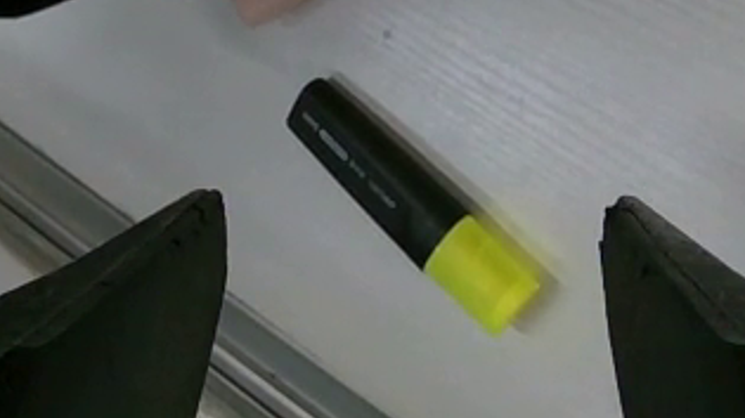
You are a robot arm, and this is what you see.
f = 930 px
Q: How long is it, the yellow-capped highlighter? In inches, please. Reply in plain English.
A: Probably 4.1 in.
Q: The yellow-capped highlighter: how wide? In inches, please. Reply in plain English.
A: Looks like 1.0 in.
